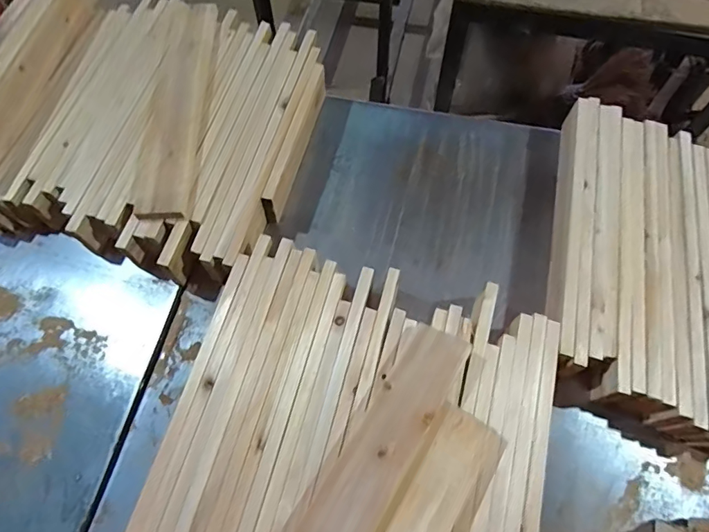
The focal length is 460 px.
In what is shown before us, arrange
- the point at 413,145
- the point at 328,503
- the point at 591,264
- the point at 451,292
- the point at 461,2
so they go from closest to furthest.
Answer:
the point at 328,503
the point at 591,264
the point at 451,292
the point at 413,145
the point at 461,2

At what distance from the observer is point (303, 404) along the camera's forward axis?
0.611 metres

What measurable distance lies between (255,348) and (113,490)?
28.0 centimetres

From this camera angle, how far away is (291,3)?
6.696 feet

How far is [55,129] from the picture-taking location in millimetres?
807

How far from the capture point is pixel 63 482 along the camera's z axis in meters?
0.630

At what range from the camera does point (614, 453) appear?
64.8 centimetres

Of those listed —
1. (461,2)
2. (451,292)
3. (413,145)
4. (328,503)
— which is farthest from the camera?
(461,2)

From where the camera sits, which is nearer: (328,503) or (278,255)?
(328,503)

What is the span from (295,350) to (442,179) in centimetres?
43.9

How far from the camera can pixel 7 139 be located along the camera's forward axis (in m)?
0.779

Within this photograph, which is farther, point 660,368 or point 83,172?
point 83,172

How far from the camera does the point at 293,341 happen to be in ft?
2.119

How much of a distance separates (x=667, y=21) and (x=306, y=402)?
1.114 m

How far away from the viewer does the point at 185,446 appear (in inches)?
22.97

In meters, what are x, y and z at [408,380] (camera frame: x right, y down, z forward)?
(0.071, 0.150, 0.595)

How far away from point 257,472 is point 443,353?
0.281 m

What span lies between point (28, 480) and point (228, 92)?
0.691 metres

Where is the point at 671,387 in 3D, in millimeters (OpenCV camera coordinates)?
(424, 163, 612)

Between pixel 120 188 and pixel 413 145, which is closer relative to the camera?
pixel 120 188

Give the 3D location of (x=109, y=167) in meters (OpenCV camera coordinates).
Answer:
(-0.419, -0.168, 0.773)

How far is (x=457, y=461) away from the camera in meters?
0.551

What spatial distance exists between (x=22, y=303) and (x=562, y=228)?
0.892 m
